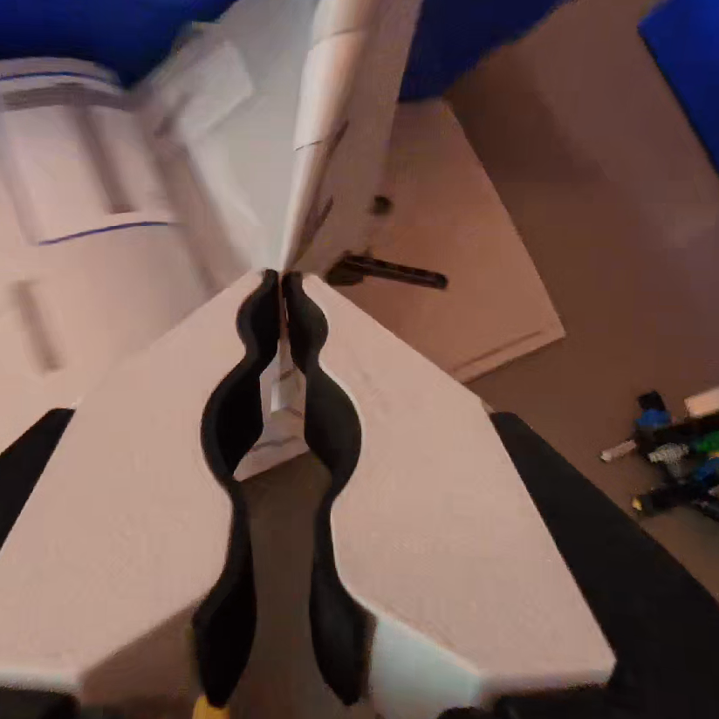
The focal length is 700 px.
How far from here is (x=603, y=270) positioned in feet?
1.245

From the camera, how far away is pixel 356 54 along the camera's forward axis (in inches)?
5.14

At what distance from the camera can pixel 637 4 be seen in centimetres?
53.8

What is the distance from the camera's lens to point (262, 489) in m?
0.217

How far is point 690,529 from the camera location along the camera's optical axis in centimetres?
34.3

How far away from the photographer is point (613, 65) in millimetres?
477

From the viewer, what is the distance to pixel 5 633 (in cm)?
6.5

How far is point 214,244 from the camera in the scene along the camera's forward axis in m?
0.201

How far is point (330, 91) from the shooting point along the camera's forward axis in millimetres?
129

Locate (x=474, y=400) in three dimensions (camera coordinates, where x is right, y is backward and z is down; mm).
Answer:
(15, -101, 6)
